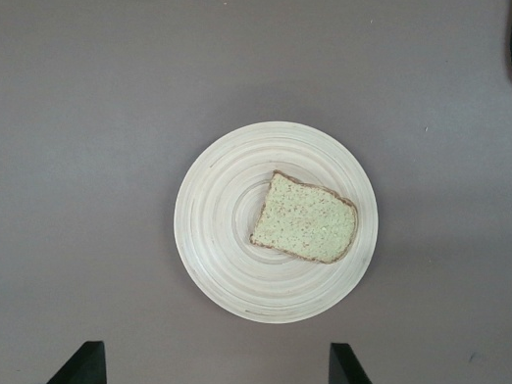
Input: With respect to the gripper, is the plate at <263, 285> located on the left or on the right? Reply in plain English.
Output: That's right.
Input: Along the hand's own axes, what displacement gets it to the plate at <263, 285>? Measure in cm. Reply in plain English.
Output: Go 4.4 centimeters right, 7.6 centimeters down and 42.8 centimeters forward.
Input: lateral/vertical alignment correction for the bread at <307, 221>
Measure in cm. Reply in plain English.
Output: Translate 10.8 centimeters right and 2.6 centimeters up.
